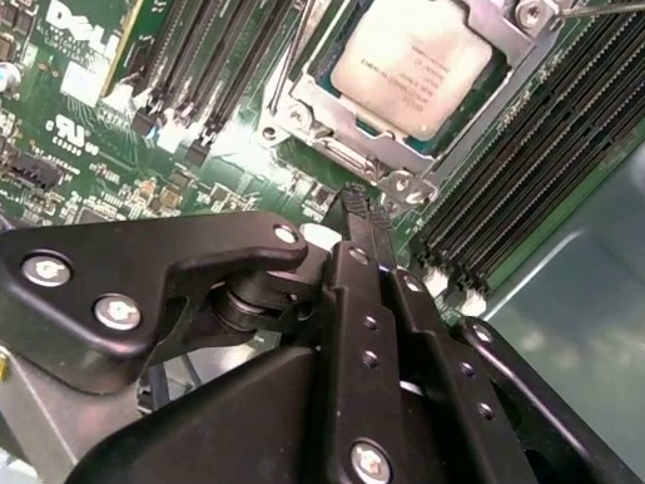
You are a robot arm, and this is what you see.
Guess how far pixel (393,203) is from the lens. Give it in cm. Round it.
Approximately 20 cm.
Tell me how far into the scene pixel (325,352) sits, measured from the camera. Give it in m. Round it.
Approximately 0.08 m.
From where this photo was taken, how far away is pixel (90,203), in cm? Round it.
Approximately 20 cm.
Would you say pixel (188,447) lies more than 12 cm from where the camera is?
No.
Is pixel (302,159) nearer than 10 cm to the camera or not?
No.
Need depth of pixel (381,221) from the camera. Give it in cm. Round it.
Approximately 16 cm.
